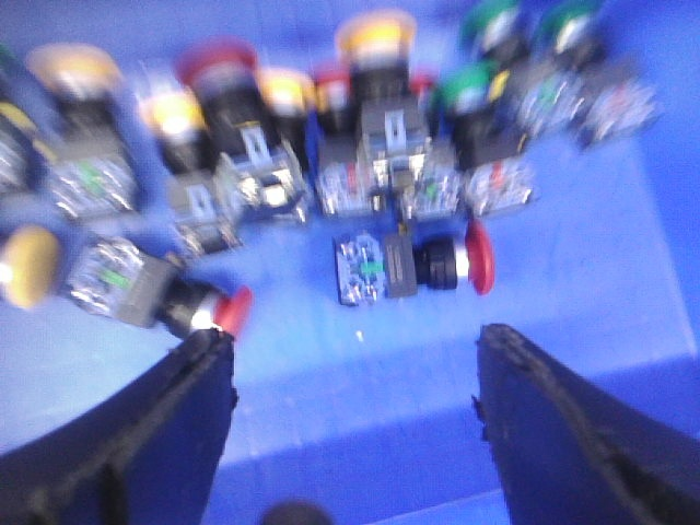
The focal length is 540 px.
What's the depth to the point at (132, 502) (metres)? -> 0.068 m.
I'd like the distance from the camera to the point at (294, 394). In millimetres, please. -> 288 mm.
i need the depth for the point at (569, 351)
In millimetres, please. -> 305 mm.
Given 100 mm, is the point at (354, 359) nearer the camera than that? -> No.
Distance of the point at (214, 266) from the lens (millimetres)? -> 285 mm.
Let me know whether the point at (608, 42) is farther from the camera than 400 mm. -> No.
